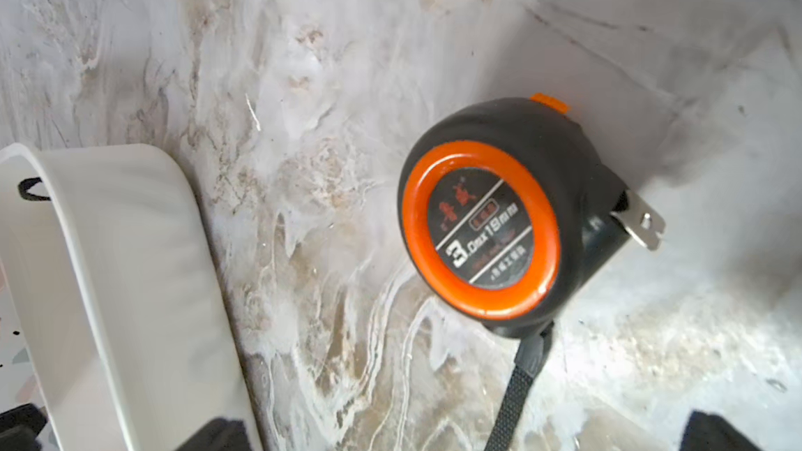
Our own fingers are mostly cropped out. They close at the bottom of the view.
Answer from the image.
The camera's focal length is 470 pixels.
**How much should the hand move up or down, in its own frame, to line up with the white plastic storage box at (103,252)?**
down: 44mm

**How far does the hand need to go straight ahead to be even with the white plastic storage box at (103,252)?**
120mm

